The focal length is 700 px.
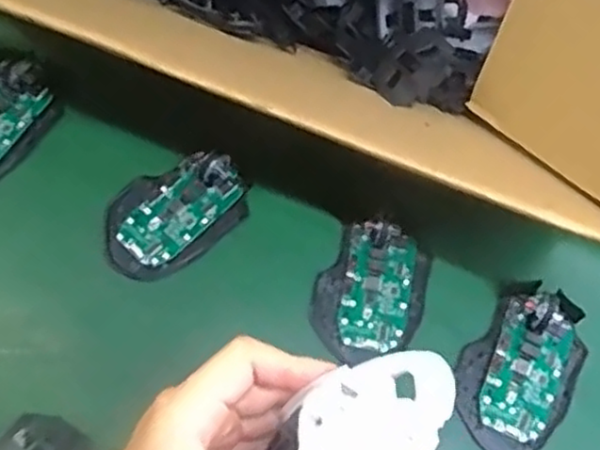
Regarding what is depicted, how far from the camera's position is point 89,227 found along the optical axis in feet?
1.630

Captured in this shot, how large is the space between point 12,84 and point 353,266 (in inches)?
11.30

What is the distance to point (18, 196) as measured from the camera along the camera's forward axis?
507 millimetres

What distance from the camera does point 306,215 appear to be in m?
0.511

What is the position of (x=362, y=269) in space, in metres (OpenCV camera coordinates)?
(0.043, 0.031, 0.484)

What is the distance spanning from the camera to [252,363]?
11.53 inches

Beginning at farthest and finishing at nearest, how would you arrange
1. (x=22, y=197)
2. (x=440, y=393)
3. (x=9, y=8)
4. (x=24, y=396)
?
(x=22, y=197)
(x=24, y=396)
(x=9, y=8)
(x=440, y=393)

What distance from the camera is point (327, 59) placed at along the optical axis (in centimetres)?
50.8

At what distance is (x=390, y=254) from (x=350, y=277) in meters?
0.033

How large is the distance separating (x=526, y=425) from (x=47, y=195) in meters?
0.363

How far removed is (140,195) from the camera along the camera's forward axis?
50.4 centimetres

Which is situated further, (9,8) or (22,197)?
(22,197)

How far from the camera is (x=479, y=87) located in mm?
478

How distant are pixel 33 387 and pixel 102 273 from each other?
0.085m

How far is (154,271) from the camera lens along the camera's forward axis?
48.8 cm

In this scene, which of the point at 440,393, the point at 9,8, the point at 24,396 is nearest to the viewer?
the point at 440,393

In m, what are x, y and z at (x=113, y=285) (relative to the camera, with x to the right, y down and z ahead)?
(-0.128, 0.041, 0.484)

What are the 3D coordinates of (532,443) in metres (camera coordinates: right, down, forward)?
(0.149, 0.140, 0.451)

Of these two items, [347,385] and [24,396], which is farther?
[24,396]

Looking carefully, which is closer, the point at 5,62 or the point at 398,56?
the point at 398,56

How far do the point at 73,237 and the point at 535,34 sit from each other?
339 millimetres

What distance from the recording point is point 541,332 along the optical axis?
47.5cm

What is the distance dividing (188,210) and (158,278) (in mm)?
52
